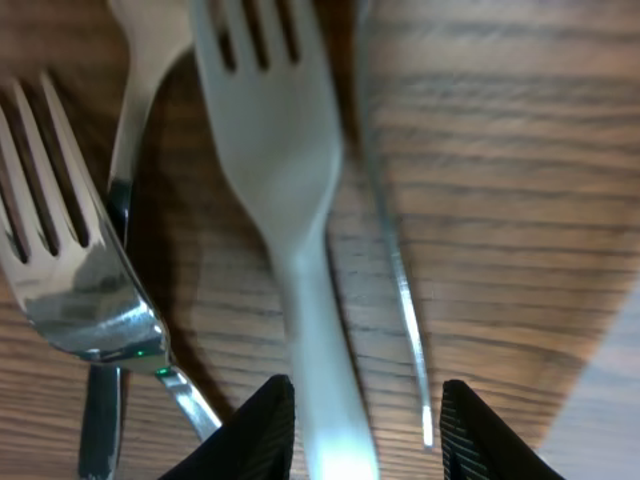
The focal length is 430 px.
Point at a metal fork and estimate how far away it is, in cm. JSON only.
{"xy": [79, 294], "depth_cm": 9.2}
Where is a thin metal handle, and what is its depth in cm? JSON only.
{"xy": [179, 386], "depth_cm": 12.3}
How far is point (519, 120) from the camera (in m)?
0.10
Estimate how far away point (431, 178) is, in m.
0.10
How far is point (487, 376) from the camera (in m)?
0.13
